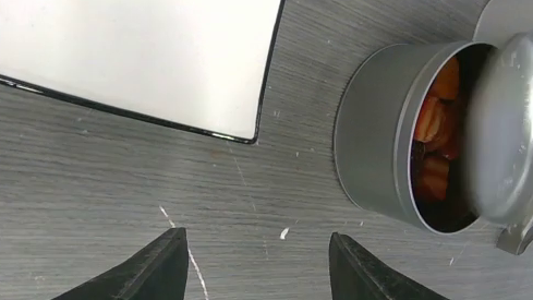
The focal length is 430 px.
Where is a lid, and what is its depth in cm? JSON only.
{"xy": [513, 117], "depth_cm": 28.4}
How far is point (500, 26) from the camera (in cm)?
35.8
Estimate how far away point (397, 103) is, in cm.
26.6
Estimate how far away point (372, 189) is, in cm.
29.7
